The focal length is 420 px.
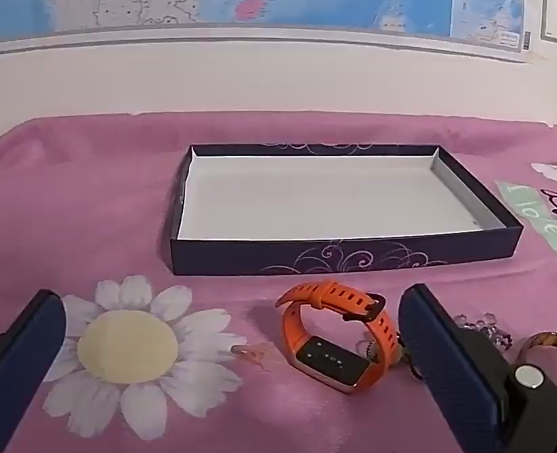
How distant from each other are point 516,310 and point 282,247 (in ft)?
0.618

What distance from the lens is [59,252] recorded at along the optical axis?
0.307 meters

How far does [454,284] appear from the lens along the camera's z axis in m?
0.307

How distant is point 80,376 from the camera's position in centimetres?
21.1

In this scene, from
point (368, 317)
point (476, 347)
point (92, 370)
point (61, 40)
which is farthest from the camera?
point (61, 40)

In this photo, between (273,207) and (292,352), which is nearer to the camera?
(292,352)

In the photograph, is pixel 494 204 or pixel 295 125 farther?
pixel 295 125

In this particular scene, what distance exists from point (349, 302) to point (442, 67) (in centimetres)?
45.3

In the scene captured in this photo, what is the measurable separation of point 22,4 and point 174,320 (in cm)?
45.7

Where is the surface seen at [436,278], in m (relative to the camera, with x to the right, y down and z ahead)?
(0.125, 0.043, 0.313)

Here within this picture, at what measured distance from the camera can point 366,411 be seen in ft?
0.689

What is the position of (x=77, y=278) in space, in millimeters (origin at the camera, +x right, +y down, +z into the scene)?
(-149, 42, 285)

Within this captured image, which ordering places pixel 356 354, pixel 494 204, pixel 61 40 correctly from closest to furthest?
1. pixel 356 354
2. pixel 494 204
3. pixel 61 40

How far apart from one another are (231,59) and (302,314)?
347mm

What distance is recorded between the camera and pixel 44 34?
17.08 inches

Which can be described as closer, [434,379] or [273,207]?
[434,379]

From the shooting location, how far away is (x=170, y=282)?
0.965ft

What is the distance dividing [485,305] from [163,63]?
0.446 metres

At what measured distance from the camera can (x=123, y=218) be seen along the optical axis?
364 mm

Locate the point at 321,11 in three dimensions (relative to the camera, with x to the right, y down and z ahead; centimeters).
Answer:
(5.9, -26.4, 46.6)

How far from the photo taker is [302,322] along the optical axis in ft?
0.889

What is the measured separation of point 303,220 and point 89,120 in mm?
314

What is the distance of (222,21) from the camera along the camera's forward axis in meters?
0.460
